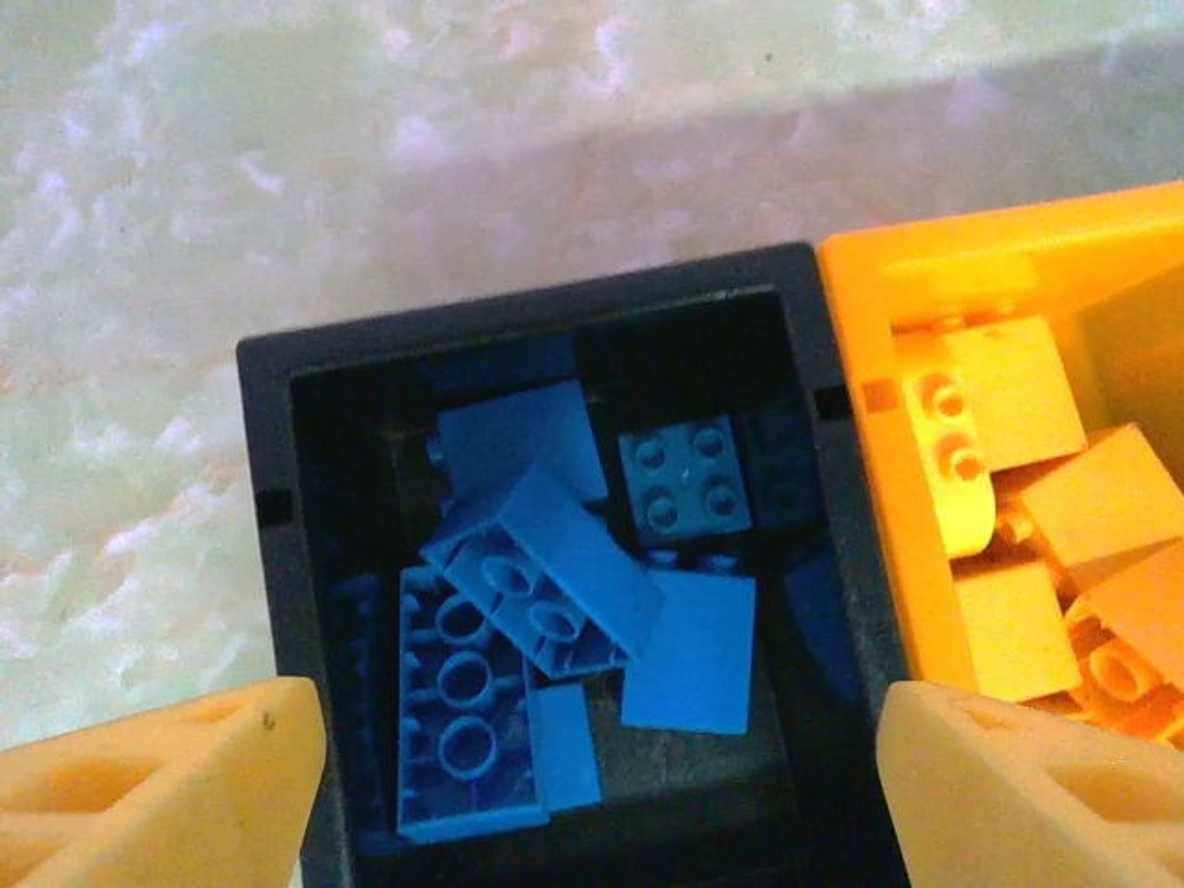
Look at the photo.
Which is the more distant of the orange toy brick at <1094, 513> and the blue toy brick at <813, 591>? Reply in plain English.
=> Between the orange toy brick at <1094, 513> and the blue toy brick at <813, 591>, the object deeper in the scene is the orange toy brick.
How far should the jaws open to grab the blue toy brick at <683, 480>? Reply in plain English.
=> The blue toy brick at <683, 480> is approximately 3.1 centimetres in width.
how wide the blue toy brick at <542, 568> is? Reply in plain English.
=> Edge to edge, the blue toy brick at <542, 568> spans 3.5 centimetres.
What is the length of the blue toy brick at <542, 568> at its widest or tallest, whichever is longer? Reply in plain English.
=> Measured along its longest side, the blue toy brick at <542, 568> is about 5.4 centimetres.
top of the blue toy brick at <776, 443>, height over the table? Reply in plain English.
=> The top of the blue toy brick at <776, 443> is 7.1 centimetres above the table.
